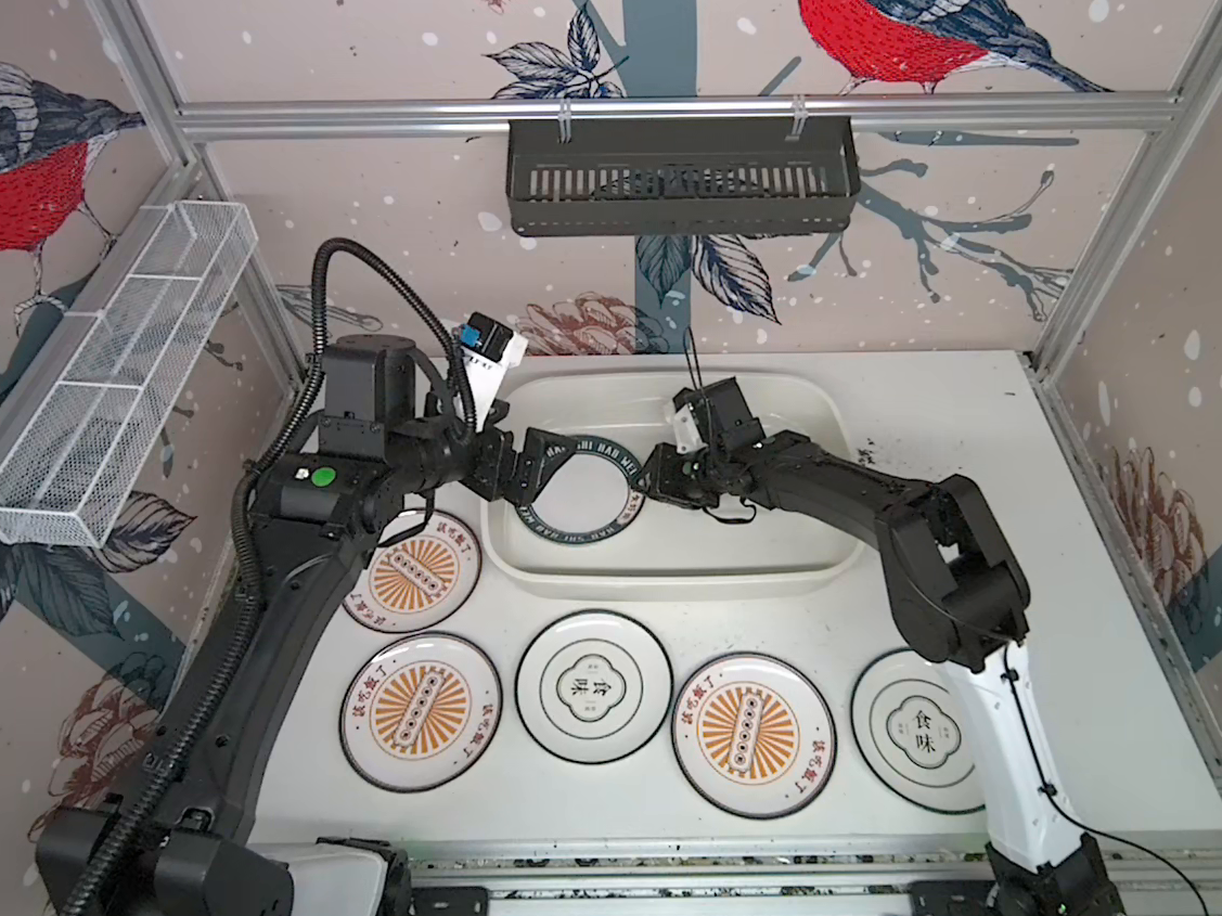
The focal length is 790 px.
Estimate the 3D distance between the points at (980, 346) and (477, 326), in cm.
92.9
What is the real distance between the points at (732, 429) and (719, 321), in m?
0.405
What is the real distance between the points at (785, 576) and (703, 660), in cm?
13.9
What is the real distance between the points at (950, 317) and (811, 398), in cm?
30.8
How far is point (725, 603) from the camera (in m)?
0.972
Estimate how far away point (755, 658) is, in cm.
91.3
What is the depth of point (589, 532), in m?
1.008
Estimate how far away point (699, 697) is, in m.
0.890
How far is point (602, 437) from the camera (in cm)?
113.3
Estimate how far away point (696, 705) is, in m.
0.883
